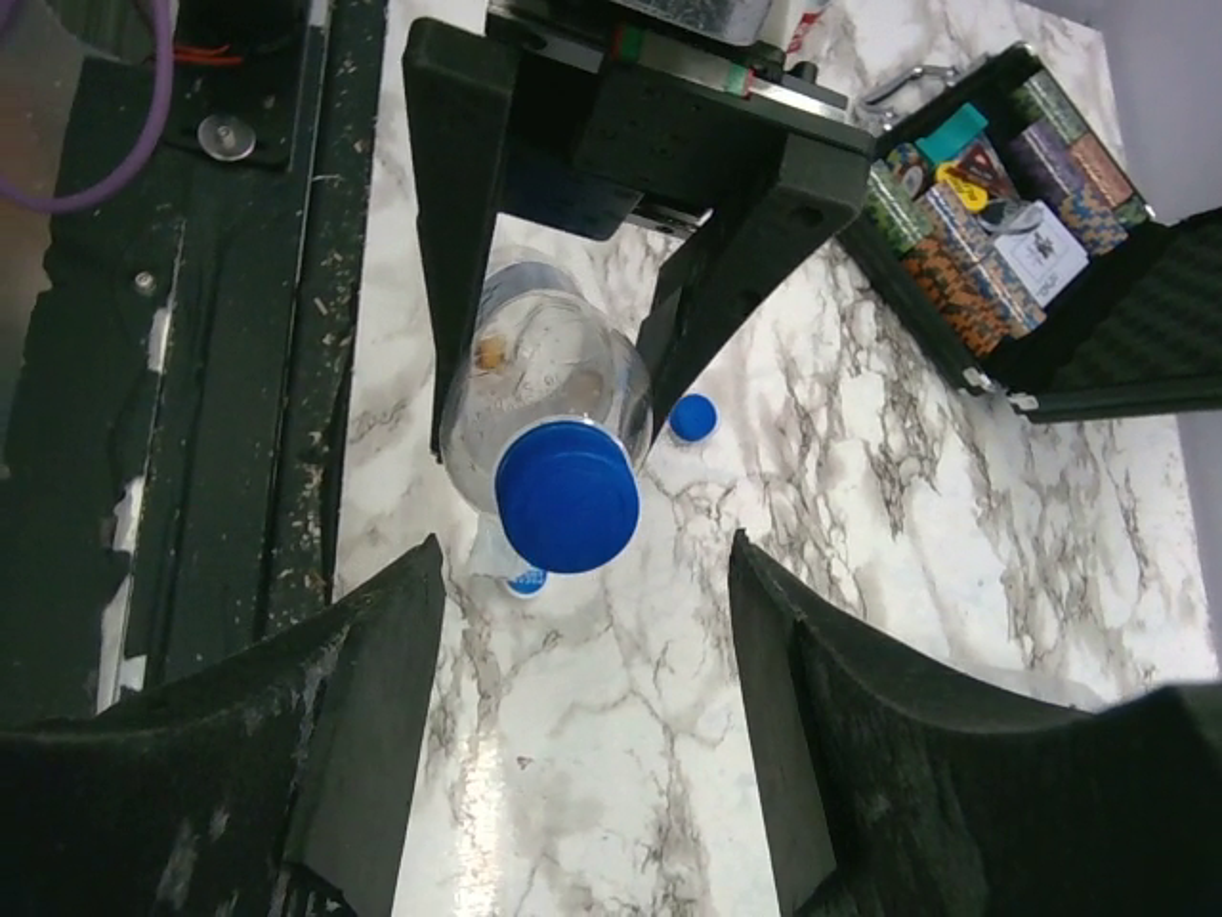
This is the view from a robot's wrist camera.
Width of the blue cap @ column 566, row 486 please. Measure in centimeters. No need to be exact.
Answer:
3 centimeters.
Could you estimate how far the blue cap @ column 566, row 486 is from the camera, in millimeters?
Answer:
154 millimeters.
